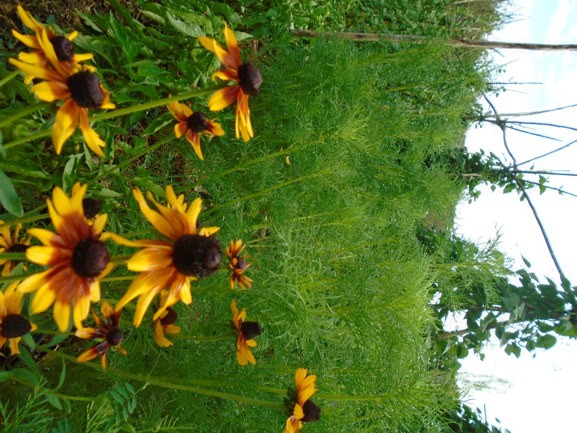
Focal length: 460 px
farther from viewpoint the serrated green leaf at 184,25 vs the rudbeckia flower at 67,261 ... the serrated green leaf
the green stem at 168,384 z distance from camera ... 13.4 inches
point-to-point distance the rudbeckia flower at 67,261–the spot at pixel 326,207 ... 15.0 inches
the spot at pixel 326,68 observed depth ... 23.4 inches
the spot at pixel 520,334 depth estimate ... 27.5 inches
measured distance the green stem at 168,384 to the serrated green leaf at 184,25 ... 14.2 inches
